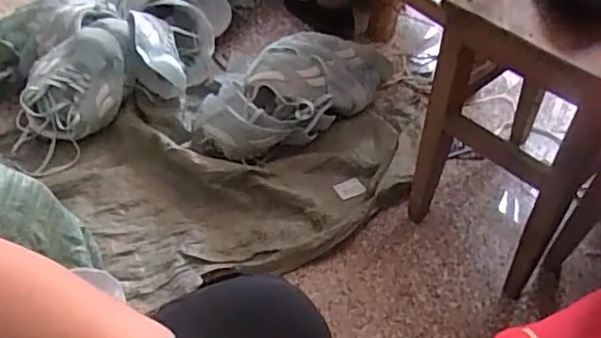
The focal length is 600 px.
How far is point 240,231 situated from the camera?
3.327 ft

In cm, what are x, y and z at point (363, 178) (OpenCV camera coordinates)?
(11.2, 1.7, 106.2)

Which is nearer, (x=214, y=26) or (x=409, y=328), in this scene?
(x=409, y=328)

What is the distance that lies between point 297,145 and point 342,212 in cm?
17.0

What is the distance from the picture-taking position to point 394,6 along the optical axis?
126.9 centimetres

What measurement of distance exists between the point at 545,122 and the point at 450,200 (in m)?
0.291

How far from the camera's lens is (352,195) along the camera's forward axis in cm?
105.0

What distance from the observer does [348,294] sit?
3.047ft

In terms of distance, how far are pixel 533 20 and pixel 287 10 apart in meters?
0.855

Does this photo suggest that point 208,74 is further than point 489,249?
Yes

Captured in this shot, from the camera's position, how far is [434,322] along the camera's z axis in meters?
0.888

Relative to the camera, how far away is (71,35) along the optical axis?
3.754 feet

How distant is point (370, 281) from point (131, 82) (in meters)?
0.634

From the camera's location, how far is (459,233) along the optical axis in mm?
996

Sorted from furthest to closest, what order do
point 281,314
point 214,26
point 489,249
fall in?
point 214,26 > point 489,249 > point 281,314

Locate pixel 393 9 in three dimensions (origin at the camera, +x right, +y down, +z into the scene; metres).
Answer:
(0.199, -0.342, 1.278)

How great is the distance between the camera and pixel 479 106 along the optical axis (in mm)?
1195

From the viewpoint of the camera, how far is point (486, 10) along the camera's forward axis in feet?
2.216

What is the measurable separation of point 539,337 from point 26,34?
4.070 feet

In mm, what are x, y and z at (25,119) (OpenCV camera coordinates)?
(-543, -99, 1177)

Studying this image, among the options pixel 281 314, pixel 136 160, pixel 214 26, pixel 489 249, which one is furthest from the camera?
pixel 214 26

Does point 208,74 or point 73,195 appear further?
point 208,74

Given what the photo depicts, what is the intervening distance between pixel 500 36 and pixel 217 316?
0.438m
